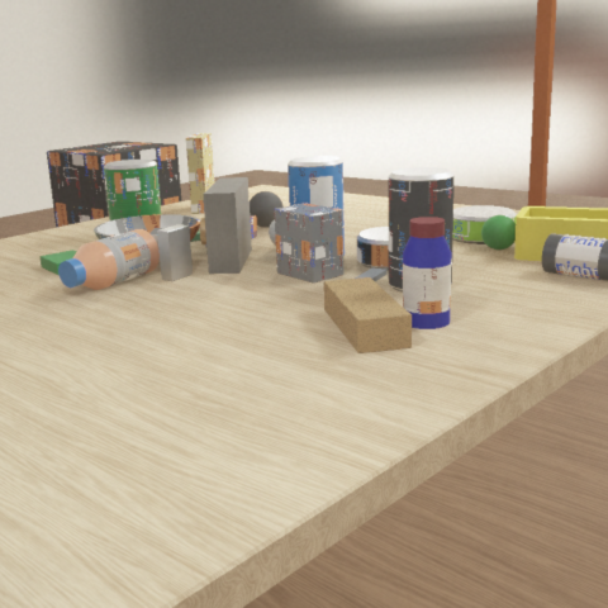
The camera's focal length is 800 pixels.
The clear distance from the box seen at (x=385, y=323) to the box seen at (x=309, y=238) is 0.099 meters.
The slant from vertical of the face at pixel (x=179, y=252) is 0°.
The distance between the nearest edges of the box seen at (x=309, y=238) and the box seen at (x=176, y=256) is 0.100 meters.
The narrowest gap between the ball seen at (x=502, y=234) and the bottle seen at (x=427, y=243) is 0.252 meters.
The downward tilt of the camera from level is 17°.
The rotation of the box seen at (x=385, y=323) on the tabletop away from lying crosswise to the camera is 78°.
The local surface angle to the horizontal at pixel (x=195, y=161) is 89°.
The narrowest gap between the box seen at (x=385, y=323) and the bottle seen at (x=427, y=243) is 0.014 meters.
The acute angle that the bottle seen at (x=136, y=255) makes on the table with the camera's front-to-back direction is 33°.
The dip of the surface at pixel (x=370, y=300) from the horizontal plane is 0°.
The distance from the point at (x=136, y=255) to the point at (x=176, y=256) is 0.046 meters.
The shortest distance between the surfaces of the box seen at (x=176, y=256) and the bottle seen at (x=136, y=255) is 0.015 meters.
